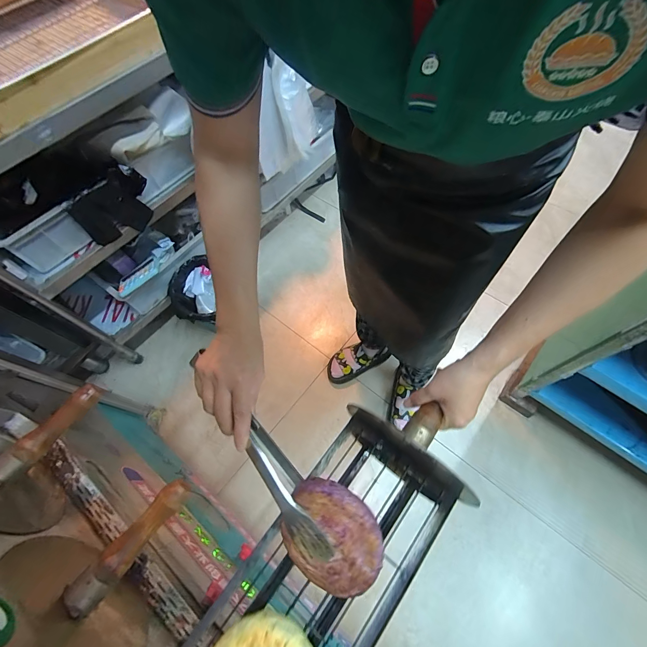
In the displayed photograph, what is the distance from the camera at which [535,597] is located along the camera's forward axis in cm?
89.1

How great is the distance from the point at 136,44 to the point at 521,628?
1643 mm

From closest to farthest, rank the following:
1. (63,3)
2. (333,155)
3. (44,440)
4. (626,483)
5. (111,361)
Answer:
1. (44,440)
2. (63,3)
3. (626,483)
4. (111,361)
5. (333,155)

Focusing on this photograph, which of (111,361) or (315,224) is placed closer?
(111,361)

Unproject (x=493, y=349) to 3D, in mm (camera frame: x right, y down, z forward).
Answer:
(195, 30, 370)

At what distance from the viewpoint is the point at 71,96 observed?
611 millimetres

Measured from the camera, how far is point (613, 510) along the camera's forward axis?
95.5 centimetres

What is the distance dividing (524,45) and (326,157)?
4.221ft

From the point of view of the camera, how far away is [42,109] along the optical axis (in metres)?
0.591

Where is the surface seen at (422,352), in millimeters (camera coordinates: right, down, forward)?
(228, 66, 746)

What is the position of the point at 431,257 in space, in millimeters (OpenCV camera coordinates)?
(193, -117, 576)

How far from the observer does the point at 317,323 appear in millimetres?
1252

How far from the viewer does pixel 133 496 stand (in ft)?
1.806

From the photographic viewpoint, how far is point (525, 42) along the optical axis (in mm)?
183

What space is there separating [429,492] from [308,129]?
1101 millimetres

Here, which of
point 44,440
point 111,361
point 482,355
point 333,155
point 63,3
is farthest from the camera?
point 333,155

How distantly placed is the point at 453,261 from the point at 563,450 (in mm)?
904

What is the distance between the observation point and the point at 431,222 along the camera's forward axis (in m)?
0.558

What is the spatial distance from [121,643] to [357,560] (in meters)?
0.288

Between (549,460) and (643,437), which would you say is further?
(549,460)

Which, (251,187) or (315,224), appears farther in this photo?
(315,224)

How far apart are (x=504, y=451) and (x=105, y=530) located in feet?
3.616

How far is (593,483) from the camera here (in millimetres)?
987
